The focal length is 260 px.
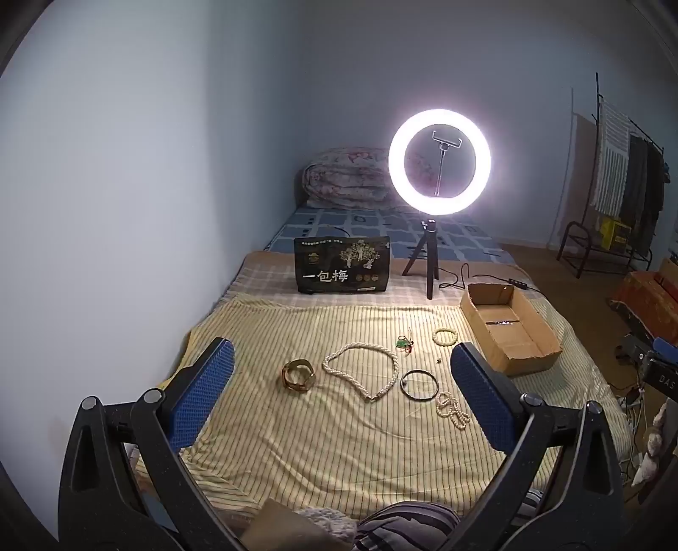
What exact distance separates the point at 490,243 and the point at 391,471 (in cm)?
110.3

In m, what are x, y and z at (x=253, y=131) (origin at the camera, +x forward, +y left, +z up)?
(0.733, 0.280, 0.442)

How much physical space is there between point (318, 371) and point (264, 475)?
21.7cm

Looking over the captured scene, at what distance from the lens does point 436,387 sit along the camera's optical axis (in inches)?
16.24

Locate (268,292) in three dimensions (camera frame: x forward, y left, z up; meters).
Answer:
(0.661, 0.183, -0.065)

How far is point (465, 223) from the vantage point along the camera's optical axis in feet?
4.33

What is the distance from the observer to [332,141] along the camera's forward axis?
1663 millimetres

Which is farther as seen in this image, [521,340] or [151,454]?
[521,340]

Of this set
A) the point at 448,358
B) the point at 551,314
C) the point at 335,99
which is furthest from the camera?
the point at 335,99

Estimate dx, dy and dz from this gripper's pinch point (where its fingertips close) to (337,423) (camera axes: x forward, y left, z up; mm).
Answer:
(227, 3, -209)

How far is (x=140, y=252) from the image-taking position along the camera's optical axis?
343 mm

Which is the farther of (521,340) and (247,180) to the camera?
(247,180)

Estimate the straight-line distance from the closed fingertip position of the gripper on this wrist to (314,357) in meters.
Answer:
0.38

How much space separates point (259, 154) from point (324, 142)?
0.99m

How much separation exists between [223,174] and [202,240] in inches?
7.47

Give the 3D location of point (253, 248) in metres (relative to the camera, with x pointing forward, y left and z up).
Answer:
(0.856, 0.292, 0.065)

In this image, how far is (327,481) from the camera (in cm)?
26.5

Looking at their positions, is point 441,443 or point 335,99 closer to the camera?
point 441,443

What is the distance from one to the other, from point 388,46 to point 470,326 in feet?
5.86

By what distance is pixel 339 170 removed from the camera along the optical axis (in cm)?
129.9

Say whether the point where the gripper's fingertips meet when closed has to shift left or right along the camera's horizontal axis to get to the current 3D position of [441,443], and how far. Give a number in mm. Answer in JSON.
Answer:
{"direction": "right", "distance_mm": 157}

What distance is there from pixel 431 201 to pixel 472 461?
558mm

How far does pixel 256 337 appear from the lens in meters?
0.51

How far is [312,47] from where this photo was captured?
4.218 ft

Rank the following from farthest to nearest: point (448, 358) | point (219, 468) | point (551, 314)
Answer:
1. point (551, 314)
2. point (448, 358)
3. point (219, 468)

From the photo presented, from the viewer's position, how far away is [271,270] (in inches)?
29.93

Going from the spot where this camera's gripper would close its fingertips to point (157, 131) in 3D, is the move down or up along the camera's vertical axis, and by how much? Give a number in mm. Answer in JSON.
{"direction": "up", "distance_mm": 274}
